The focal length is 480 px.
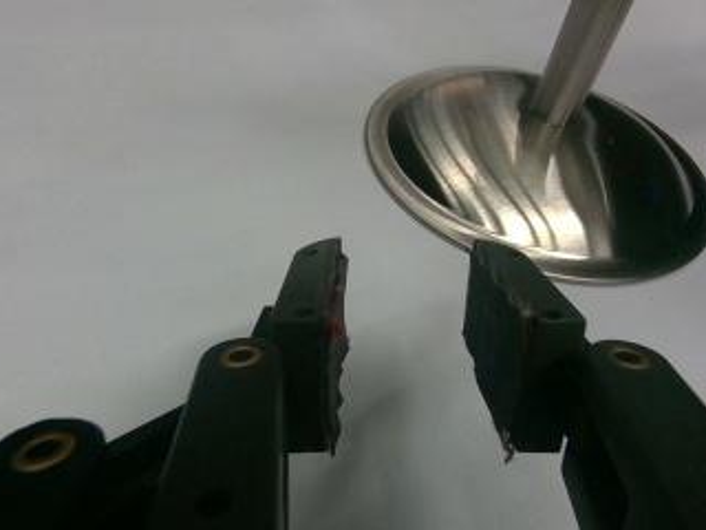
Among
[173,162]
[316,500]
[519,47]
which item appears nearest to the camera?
[316,500]

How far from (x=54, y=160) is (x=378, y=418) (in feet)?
0.499

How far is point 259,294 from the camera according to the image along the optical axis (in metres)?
0.146

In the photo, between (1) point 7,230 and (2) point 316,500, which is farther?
(1) point 7,230

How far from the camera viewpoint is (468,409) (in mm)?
127

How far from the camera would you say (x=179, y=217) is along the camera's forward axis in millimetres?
165

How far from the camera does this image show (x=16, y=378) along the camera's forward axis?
0.122 meters

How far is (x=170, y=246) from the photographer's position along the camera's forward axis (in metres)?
0.156

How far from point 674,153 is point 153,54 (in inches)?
9.80

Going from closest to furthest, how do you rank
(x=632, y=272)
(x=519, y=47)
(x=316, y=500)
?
(x=316, y=500)
(x=632, y=272)
(x=519, y=47)

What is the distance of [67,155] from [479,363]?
17.0 cm

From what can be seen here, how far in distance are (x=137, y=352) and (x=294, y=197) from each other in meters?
0.076

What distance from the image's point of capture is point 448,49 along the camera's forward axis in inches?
10.62

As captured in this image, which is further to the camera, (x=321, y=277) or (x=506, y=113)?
(x=506, y=113)

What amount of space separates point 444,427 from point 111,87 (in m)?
0.200

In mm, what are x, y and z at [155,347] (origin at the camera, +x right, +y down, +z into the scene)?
(-54, 23, 132)

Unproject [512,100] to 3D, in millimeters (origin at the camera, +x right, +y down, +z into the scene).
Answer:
(75, -77, 224)

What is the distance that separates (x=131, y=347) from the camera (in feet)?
0.430

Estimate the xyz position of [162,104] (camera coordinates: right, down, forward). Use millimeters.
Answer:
(-83, -69, 208)

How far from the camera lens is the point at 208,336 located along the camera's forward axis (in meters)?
0.136

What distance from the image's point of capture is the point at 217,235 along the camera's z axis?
0.161 metres

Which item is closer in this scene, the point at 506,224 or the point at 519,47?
the point at 506,224

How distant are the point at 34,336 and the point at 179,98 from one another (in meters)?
0.125
